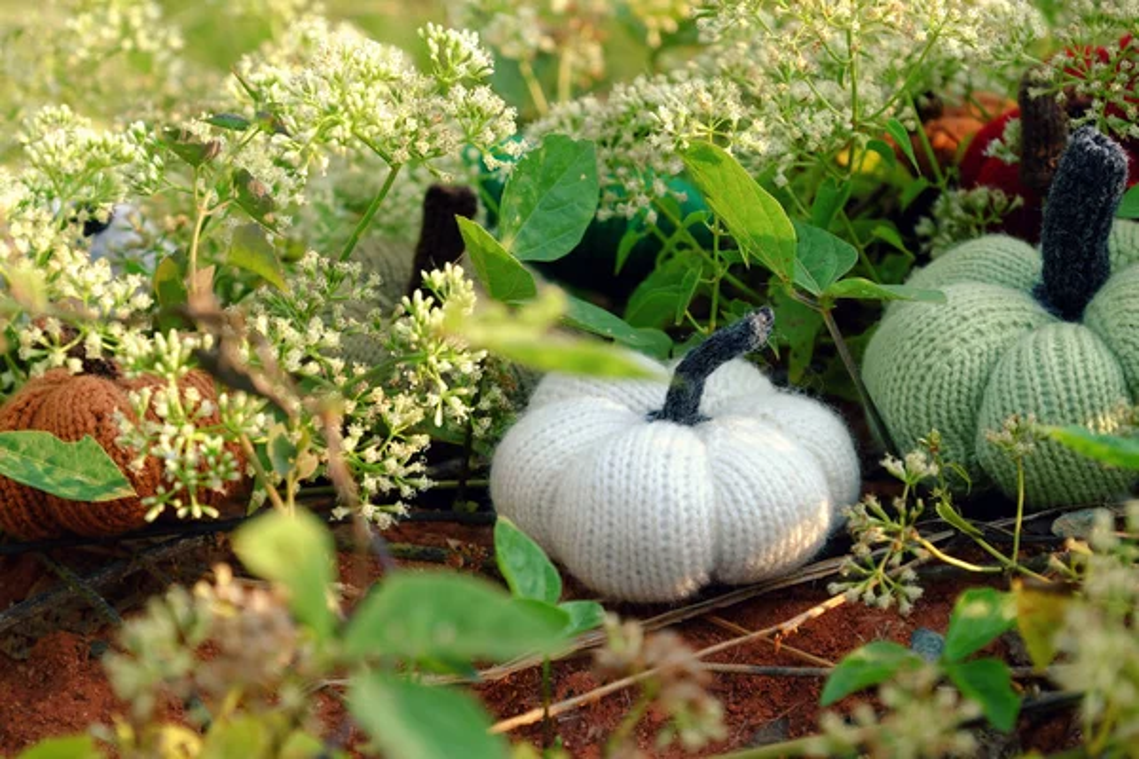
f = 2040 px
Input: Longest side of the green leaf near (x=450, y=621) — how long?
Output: Approximately 1.7 in
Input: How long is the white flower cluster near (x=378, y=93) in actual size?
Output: Approximately 3.2 in
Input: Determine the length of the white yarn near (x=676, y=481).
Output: Approximately 4.2 in
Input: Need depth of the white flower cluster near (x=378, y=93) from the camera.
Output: Approximately 23.6 in
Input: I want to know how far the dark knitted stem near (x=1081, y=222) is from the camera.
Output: Approximately 23.9 in
